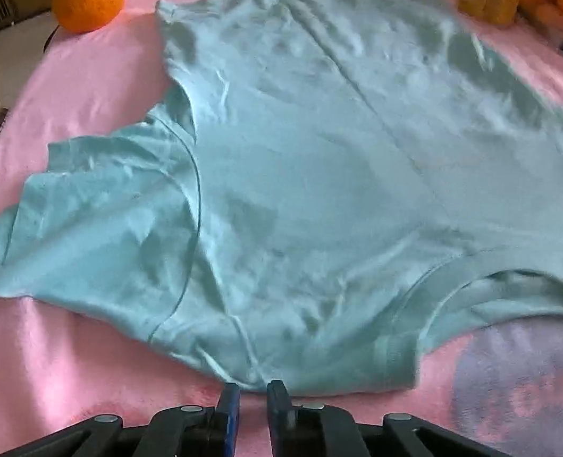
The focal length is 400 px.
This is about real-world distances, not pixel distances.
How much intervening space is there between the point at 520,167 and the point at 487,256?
10.3 centimetres

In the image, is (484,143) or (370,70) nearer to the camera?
(484,143)

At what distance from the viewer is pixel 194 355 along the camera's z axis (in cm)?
16.7

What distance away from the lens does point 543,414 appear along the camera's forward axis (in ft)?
0.490

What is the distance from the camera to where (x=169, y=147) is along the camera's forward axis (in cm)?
24.8

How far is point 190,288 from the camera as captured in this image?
190 millimetres

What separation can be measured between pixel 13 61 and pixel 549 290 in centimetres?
192.5

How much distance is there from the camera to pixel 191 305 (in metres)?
0.184

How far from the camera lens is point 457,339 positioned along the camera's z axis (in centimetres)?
17.7

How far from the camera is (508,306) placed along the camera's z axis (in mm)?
187

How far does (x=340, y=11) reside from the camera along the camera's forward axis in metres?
0.417

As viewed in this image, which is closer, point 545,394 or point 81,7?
point 545,394

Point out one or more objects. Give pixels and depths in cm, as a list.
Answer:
- teal T-shirt (330, 177): 24.0 cm

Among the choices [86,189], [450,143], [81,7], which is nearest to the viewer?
[86,189]

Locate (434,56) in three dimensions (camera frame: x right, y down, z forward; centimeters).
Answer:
(15.6, -18.2, 35.9)

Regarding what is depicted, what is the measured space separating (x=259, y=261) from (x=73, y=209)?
11.7 centimetres

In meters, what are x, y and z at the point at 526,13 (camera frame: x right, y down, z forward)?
(0.362, -0.338, 0.443)

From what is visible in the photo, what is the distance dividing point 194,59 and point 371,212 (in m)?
0.215
